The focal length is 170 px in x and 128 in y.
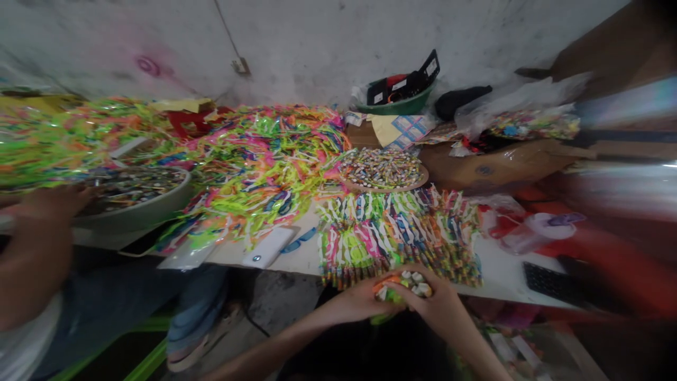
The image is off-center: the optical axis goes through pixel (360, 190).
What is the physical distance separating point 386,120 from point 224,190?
2.546 feet

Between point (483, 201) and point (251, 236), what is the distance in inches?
35.28

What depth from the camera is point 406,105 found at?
2.165ft

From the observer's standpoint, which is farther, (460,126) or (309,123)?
(309,123)

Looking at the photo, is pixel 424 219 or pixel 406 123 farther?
pixel 406 123

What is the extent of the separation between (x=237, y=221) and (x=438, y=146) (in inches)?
34.71

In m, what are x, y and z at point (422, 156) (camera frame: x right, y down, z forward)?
(0.303, -0.220, 0.817)

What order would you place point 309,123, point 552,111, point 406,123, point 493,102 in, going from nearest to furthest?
point 552,111, point 493,102, point 406,123, point 309,123

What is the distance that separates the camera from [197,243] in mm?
505

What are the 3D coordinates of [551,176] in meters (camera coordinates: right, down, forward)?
(0.855, -0.082, 0.747)

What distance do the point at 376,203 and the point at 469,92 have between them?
690 mm

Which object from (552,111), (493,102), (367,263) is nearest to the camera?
(367,263)

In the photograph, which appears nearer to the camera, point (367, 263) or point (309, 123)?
point (367, 263)

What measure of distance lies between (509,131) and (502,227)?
16.72 inches

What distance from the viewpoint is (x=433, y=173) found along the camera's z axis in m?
0.734

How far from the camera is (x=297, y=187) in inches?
27.14

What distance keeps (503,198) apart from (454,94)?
627mm

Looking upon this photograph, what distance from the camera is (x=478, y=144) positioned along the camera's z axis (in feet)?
1.870

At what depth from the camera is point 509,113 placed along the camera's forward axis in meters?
0.547

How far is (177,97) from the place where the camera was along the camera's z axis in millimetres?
890

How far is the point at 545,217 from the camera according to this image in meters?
0.437

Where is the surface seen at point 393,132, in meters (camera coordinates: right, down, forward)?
(0.145, -0.350, 0.752)

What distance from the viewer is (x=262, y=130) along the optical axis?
32.00 inches
